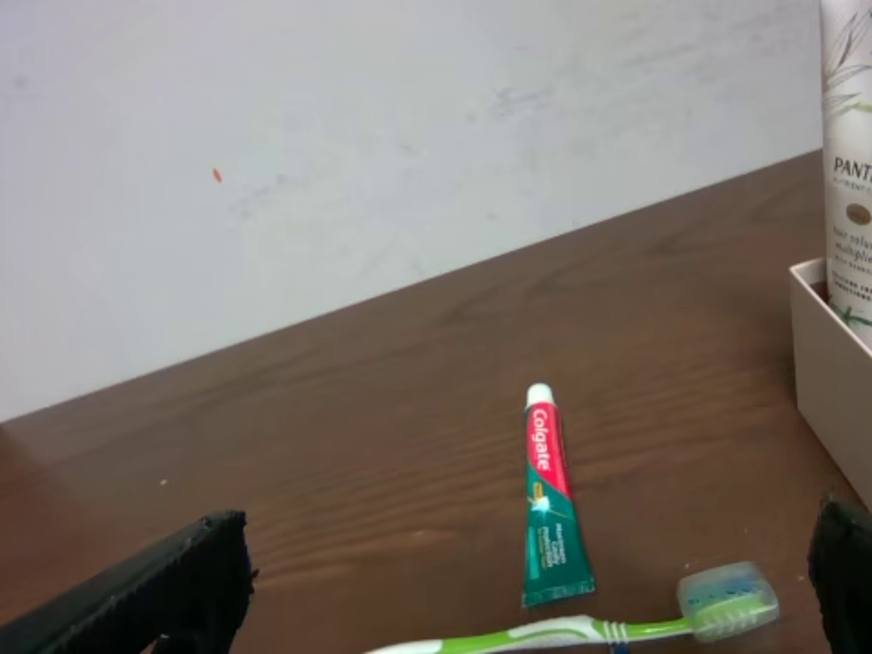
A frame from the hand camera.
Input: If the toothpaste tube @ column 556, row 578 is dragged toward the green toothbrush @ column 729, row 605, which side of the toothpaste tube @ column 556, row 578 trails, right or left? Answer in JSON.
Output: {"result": "left"}
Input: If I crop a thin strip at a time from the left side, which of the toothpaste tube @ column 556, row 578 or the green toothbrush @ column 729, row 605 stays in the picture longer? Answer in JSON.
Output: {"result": "the green toothbrush"}
